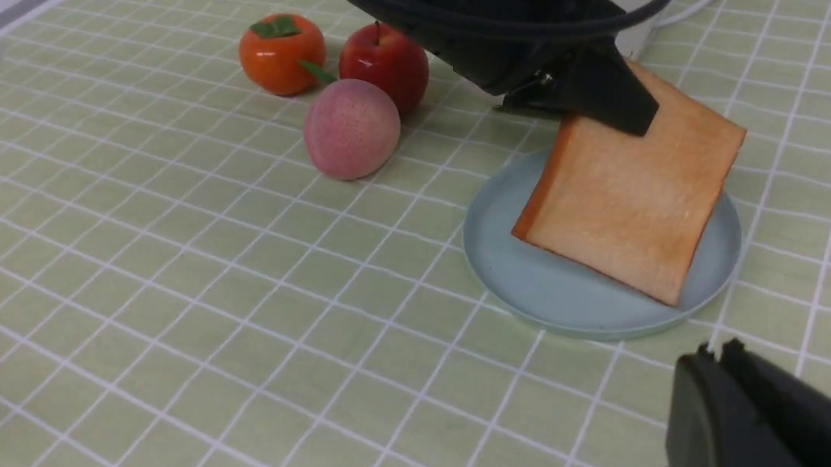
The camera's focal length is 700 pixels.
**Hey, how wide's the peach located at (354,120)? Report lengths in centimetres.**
7.5 centimetres

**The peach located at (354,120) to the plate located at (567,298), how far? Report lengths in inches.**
8.8 inches

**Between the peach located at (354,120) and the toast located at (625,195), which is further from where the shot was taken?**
the peach

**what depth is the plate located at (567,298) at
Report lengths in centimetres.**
47.0 centimetres

